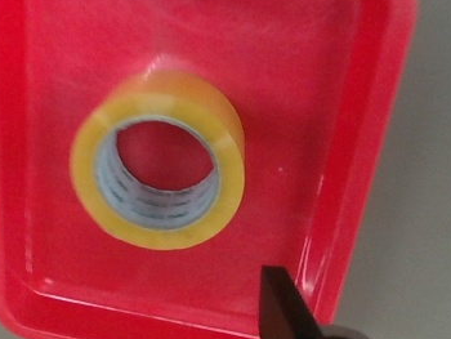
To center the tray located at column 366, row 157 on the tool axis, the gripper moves 15 cm right and 0 cm up.
